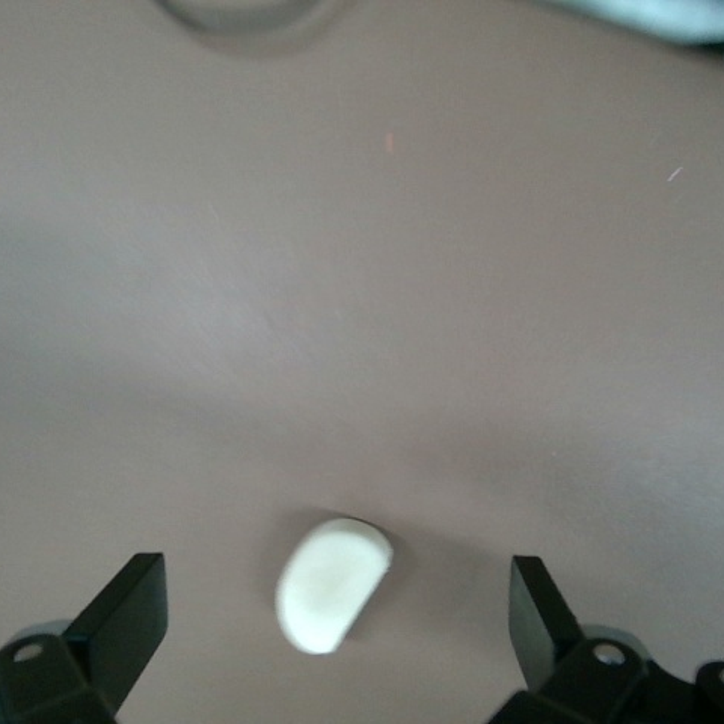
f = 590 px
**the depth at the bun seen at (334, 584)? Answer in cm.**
28.0

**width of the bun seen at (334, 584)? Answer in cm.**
4.3

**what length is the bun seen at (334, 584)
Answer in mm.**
67

